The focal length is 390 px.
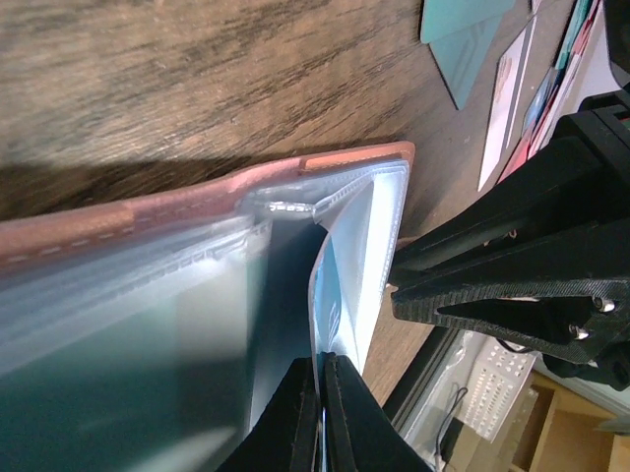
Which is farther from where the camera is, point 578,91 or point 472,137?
point 578,91

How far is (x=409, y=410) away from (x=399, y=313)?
8.74 inches

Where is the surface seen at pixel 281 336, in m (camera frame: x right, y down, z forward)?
(-0.009, 0.023, 0.092)

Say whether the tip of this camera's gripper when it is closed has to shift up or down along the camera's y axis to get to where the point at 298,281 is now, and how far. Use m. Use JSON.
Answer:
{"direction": "up", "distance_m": 0.025}

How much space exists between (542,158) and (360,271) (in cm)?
7.5

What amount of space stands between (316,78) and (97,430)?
74mm

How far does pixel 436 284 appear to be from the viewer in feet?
0.431

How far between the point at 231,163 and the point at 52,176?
1.16 inches

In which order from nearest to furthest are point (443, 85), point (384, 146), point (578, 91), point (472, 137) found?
point (384, 146) < point (443, 85) < point (472, 137) < point (578, 91)

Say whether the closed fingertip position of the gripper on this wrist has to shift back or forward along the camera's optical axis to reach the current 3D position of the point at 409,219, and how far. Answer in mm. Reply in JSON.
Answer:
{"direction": "forward", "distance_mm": 64}

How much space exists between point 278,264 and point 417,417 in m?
0.328

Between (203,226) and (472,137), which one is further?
(472,137)

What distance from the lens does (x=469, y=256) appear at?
0.152 meters

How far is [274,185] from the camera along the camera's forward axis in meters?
0.077

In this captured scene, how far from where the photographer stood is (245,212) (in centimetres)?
7.0

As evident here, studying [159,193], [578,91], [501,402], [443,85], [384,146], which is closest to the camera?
[159,193]

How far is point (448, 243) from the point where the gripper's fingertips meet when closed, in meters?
0.072

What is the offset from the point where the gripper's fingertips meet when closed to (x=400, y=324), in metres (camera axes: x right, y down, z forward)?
(0.043, 0.011, 0.113)

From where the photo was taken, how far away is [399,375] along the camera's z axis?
252 mm

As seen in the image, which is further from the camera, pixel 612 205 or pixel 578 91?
pixel 578 91

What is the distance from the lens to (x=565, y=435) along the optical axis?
297.4 centimetres

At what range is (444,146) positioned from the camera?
162mm

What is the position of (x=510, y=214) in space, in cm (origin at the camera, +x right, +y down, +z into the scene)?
(6.6, -0.8, 13.2)

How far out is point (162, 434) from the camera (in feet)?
0.229

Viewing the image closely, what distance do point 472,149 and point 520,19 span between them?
65 mm

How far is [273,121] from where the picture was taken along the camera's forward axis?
0.075m

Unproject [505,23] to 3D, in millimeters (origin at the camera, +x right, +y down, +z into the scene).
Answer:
(83, -96, 169)
